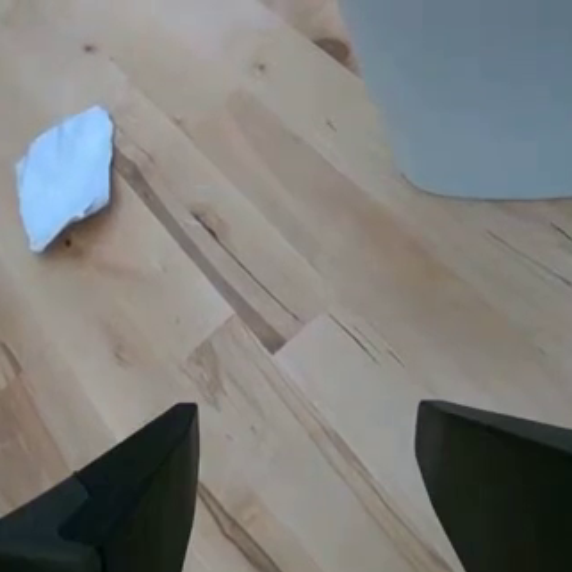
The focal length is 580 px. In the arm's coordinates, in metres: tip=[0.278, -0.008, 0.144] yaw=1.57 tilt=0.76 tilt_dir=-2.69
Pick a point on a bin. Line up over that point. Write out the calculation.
Bin: at (555, 89)
Going straight down, the gripper lands at: (415, 468)
Gap right in the picture ≈ 0.064 m
Gap up in the picture ≈ 0.113 m
Picture right, in the arm's axes = (cos(yaw), sin(yaw)) = (cos(1.57), sin(1.57)) = (0.001, 1.000)
Picture up, in the arm's axes = (-sin(yaw), cos(yaw)) = (-1.000, 0.001)
Move = gap right × picture right + gap up × picture up = 0.064 × (0.001, 1.000) + 0.113 × (-1.000, 0.001) = (-0.113, 0.064) m
Target = tip + move = (0.278, -0.008) + (-0.113, 0.064) = (0.165, 0.056) m
Distance to move = √((-0.113)² + 0.064²) = 0.130 m
Lined up to begin with (within 0.02 m)? 0.130 ≥ 0.02, so no
